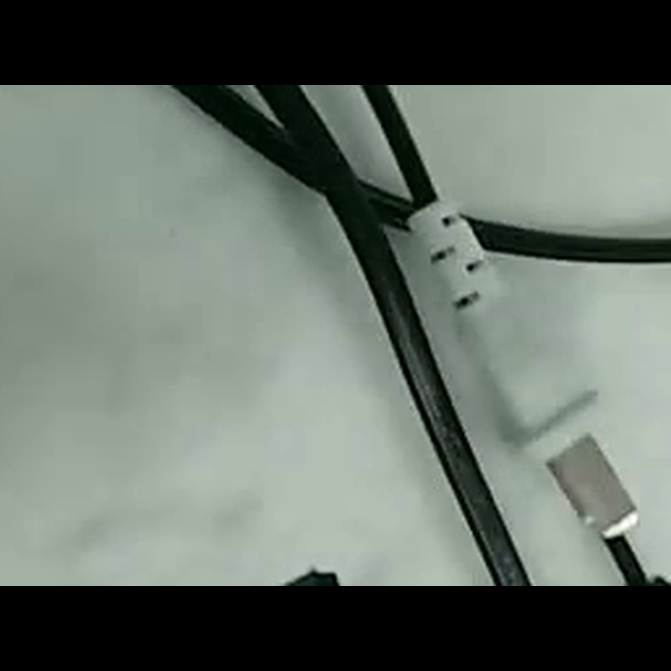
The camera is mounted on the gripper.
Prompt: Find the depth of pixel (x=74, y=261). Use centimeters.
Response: Around 17.2 cm.

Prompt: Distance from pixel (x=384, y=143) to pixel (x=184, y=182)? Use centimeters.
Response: 3.0 cm or so.

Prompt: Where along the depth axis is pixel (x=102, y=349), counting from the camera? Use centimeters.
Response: Depth: 17.2 cm.

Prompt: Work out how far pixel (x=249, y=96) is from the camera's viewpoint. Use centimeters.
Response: It's about 17.7 cm away.

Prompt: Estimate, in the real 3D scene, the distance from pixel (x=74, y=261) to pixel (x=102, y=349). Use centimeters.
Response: Somewhere around 1.3 cm.

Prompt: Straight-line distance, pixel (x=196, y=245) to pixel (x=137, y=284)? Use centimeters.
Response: I'd say 1.0 cm.

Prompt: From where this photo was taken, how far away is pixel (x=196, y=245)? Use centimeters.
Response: About 17.5 cm from the camera.

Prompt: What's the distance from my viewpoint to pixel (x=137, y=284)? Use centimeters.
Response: Close to 17.3 cm.

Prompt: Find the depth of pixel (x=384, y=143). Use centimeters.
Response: 18.0 cm, roughly.

